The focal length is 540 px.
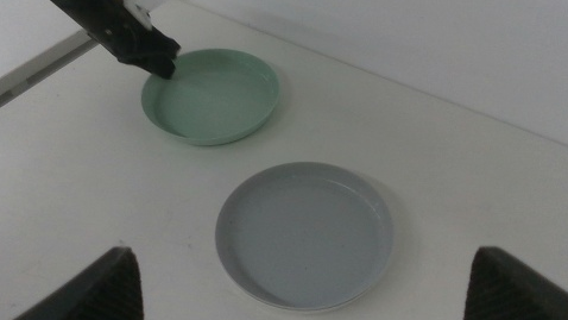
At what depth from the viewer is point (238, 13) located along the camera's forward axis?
86.6cm

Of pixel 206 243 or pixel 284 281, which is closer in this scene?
pixel 284 281

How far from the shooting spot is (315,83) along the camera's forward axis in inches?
29.44

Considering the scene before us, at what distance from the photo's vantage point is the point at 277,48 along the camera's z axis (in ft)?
2.651

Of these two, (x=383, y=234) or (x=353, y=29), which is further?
(x=353, y=29)

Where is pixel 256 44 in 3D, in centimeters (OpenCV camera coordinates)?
(-4.3, -17.6, 81.5)

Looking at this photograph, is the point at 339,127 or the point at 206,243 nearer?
the point at 206,243

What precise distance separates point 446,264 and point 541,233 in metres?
0.111

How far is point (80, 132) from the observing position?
704 millimetres

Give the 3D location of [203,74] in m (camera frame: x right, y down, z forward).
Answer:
(-0.115, -0.123, 0.765)

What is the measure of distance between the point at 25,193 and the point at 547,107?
620mm

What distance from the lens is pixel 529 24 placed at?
0.577 metres

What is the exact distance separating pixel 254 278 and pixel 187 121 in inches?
10.02

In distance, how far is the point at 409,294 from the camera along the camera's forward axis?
1.747 ft

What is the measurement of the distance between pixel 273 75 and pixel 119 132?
21.9 centimetres

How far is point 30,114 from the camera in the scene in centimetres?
73.2

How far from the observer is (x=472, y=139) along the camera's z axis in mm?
665

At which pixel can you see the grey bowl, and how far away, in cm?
(303, 227), 57.8 cm
